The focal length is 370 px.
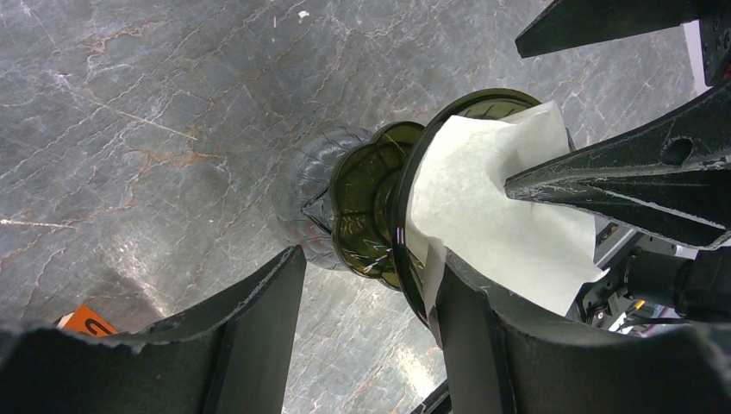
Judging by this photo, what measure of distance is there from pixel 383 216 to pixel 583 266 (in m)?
0.098

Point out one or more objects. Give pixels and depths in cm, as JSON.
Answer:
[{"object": "dripper", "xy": [367, 207], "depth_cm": 20.0}, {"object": "filter", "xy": [483, 207], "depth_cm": 16.3}]

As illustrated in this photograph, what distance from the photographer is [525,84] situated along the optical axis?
383 mm

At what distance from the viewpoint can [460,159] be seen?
14.1 cm

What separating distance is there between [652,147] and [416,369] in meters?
0.300

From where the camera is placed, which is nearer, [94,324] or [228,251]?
[94,324]

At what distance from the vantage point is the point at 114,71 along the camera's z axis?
0.757 ft

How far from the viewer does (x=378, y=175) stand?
203 millimetres

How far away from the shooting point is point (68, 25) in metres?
0.219

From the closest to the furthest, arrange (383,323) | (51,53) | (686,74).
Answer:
1. (51,53)
2. (383,323)
3. (686,74)

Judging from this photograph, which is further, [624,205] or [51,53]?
[51,53]

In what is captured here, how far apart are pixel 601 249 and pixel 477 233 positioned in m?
0.393

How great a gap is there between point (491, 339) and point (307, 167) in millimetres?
232

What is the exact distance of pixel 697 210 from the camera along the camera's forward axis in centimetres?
12.7

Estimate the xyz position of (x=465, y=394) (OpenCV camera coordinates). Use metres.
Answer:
(0.025, 0.050, 0.100)

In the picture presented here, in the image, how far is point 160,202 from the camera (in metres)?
0.248

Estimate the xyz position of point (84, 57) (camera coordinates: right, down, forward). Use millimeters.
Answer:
(-174, -91, 224)

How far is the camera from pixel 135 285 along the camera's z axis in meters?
0.246
